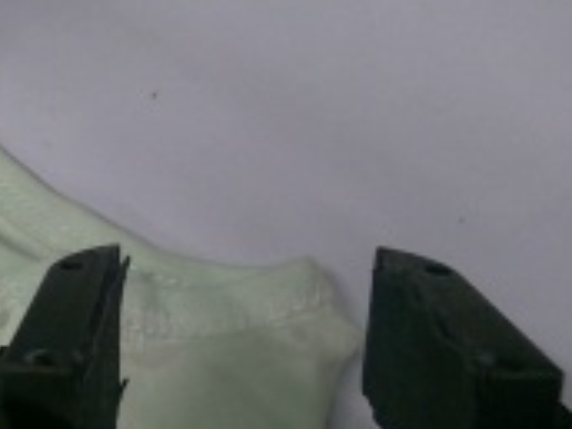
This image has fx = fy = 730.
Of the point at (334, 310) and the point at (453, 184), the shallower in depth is the point at (334, 310).
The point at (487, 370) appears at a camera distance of 0.071m.
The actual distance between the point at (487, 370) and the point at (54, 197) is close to 0.104m.
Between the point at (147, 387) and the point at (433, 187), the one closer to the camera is the point at (147, 387).
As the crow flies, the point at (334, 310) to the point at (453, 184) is 0.042m.
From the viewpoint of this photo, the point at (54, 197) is 0.148m away.
